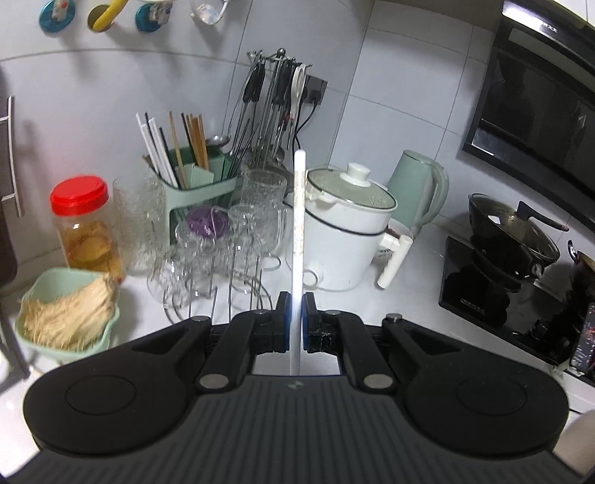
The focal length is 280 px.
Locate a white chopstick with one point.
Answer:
(298, 238)

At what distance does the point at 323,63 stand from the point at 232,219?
65.7cm

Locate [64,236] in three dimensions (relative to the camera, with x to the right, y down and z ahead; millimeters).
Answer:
(-314, 2, 279)

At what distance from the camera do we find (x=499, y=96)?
65.1 centimetres

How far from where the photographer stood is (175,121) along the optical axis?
45.6cm

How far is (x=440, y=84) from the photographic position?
81.2 centimetres

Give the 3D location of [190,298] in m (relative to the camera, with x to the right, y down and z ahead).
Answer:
(-0.164, 0.099, 0.405)

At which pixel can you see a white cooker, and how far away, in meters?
(346,234), 0.439 meters

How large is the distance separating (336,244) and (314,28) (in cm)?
62.4

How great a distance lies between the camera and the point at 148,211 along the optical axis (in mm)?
365

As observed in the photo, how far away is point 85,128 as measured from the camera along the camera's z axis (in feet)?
1.009

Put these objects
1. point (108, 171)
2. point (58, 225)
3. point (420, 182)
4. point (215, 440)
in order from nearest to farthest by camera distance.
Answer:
point (215, 440)
point (58, 225)
point (108, 171)
point (420, 182)

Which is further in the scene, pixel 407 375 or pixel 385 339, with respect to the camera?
pixel 385 339

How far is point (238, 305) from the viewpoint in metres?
0.423

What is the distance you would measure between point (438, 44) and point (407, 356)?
3.664ft

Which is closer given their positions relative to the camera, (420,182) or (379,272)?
(379,272)

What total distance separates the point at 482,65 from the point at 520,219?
568 mm

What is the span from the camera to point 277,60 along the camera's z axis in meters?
0.480

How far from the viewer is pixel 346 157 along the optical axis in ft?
3.627
